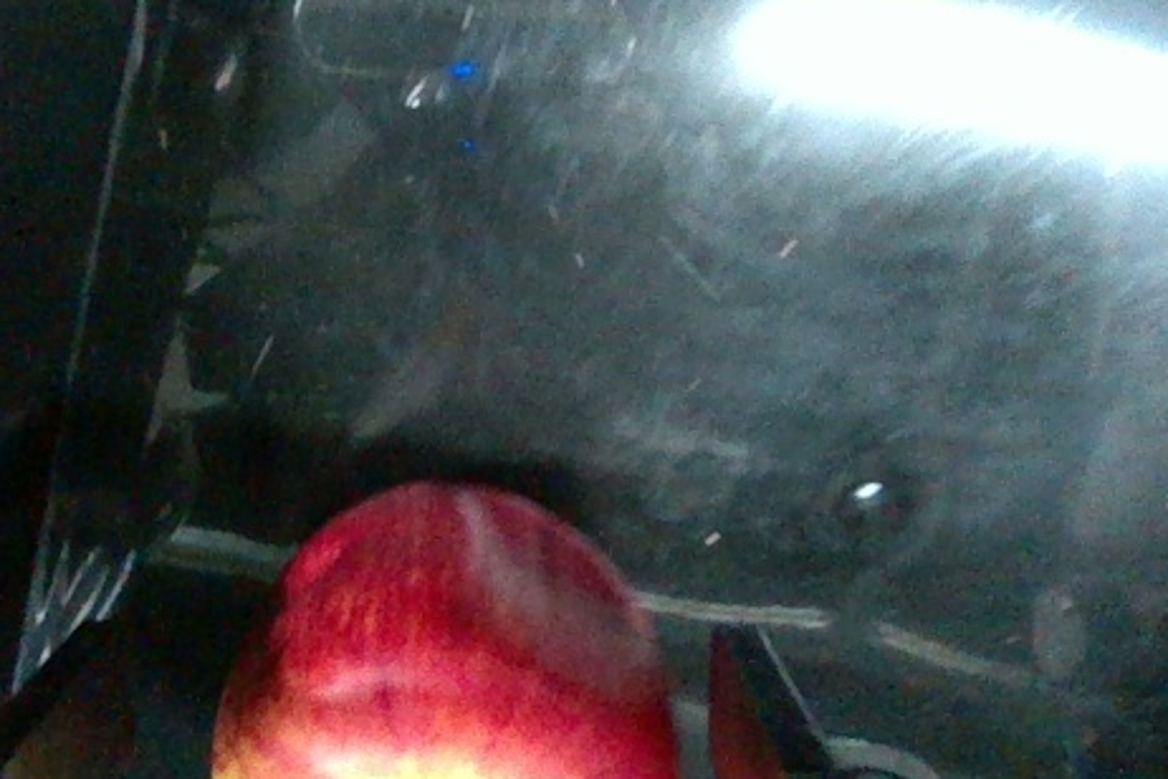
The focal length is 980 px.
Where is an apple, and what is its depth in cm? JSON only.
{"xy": [446, 706], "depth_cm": 12.1}
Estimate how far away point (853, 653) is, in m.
0.19
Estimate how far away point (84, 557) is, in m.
0.19
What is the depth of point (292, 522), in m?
0.19
